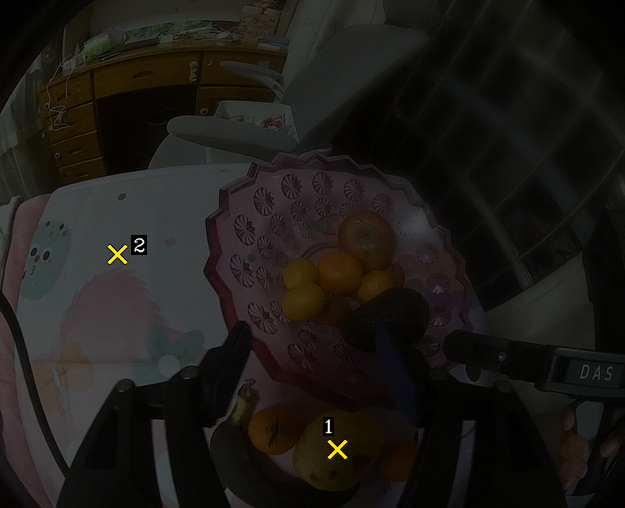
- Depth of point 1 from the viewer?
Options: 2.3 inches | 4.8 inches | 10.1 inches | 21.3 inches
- 4.8 inches
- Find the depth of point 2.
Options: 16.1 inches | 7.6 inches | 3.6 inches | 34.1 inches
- 7.6 inches
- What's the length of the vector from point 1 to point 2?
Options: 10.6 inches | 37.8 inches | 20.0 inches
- 10.6 inches
